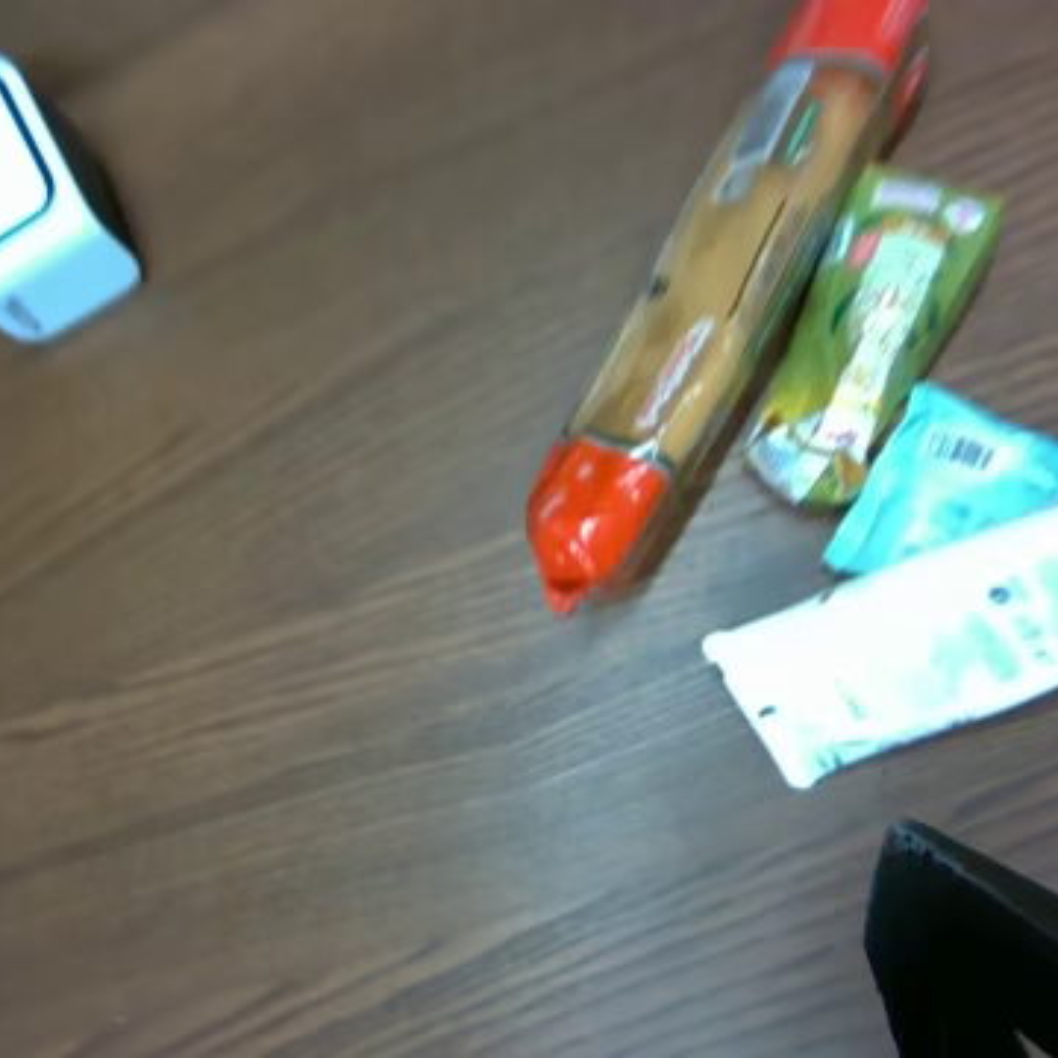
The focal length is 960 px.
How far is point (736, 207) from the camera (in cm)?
39.0
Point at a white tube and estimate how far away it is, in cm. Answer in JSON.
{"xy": [1027, 601], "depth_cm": 33.7}
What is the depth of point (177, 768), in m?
0.483
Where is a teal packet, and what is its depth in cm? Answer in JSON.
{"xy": [941, 492], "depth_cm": 37.1}
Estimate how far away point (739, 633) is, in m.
0.386
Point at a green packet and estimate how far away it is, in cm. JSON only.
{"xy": [891, 318], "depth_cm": 36.1}
